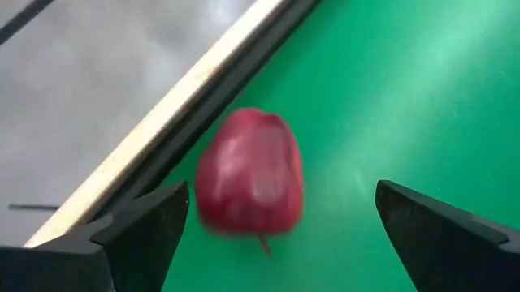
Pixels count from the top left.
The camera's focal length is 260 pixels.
Input: Is the tool tip left of the dark red rounded toy fruit at (249, 182)?
Output: No
Input: How far ahead of your fingertips is the dark red rounded toy fruit at (249, 182), counting only the way the gripper faces?
Output: About 1.9 cm, forward only.
